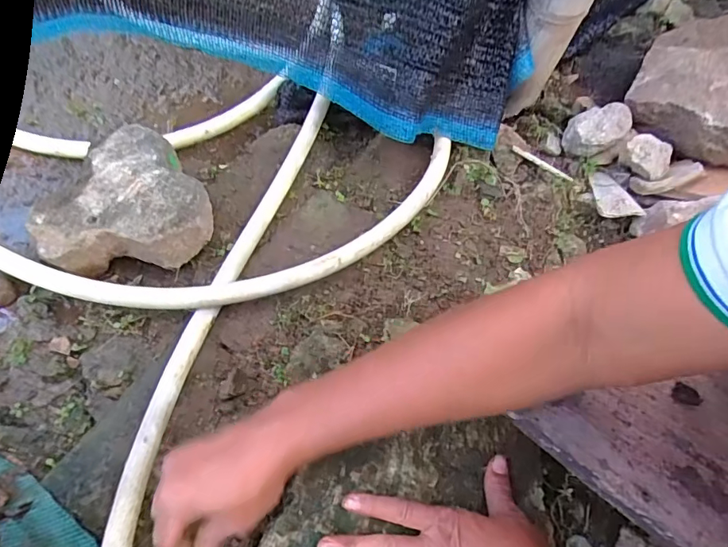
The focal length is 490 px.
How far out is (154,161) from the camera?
512 mm

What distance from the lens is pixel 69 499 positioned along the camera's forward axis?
40.3cm

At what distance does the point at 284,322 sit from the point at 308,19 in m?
0.321

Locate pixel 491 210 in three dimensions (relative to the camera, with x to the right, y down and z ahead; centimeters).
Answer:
(14.4, -7.1, 55.6)

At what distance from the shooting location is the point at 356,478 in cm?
37.4

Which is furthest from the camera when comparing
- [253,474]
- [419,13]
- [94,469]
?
[419,13]

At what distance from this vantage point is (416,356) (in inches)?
12.00

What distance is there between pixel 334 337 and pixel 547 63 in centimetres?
38.8

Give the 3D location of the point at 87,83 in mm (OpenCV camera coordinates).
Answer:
(-362, -249, 643)

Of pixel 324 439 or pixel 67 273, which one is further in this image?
pixel 67 273

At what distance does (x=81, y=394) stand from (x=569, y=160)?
595 millimetres

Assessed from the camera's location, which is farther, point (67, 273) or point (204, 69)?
point (204, 69)

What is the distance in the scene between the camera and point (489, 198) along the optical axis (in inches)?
22.07

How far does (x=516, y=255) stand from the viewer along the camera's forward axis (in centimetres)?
53.0

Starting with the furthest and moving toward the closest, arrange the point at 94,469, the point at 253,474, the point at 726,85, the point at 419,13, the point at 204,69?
the point at 204,69 → the point at 726,85 → the point at 419,13 → the point at 94,469 → the point at 253,474

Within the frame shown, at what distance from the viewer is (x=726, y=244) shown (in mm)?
217

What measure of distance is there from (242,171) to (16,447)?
0.344 m

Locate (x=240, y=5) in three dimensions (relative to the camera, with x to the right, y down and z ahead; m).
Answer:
(-0.131, -0.283, 0.520)

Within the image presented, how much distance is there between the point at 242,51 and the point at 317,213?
0.204 m

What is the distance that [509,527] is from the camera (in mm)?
329

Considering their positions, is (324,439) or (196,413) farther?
(196,413)

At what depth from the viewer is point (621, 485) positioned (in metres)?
0.340

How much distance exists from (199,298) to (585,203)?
0.437 m
